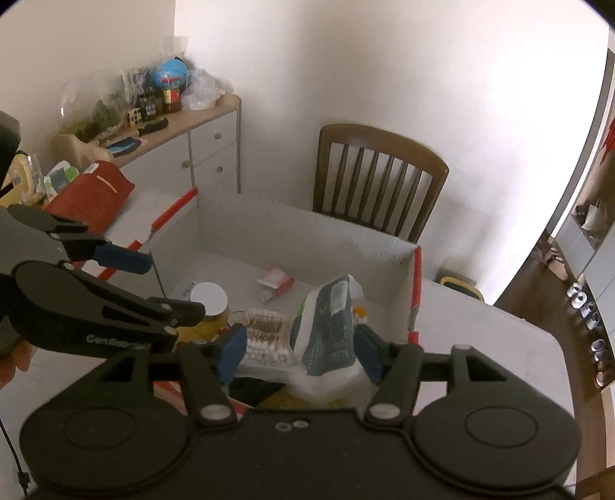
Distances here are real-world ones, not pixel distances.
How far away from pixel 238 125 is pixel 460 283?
1.12 meters

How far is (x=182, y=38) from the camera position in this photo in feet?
2.66

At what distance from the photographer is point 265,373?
0.689 ft

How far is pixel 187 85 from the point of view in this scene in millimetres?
857

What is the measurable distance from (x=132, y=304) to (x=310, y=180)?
3.375 ft

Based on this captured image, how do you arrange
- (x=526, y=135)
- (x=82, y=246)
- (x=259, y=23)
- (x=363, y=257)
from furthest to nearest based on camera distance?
(x=259, y=23)
(x=526, y=135)
(x=363, y=257)
(x=82, y=246)

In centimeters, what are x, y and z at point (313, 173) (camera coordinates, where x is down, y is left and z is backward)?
(-34.8, -4.5, -105.9)

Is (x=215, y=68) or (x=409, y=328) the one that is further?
(x=215, y=68)

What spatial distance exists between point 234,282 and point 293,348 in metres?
0.15

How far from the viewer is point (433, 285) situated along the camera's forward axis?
397 millimetres

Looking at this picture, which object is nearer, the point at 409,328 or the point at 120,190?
the point at 409,328

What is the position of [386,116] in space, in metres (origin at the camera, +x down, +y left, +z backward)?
(-0.489, -0.280, -0.829)

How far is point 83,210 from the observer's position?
38.2 centimetres

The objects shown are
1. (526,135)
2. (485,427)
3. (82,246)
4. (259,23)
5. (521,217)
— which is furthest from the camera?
(521,217)

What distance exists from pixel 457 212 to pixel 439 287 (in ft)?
2.32

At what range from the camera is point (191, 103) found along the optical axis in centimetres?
86.1

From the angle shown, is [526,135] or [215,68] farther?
[215,68]

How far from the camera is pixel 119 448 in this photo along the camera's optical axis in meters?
0.04

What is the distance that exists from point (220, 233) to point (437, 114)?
2.638 ft

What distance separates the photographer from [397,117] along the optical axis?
81.8 centimetres

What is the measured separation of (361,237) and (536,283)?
216.4cm

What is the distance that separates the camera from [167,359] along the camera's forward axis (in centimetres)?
8.2

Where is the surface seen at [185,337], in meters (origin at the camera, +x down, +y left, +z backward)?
(0.071, 0.112, -0.255)
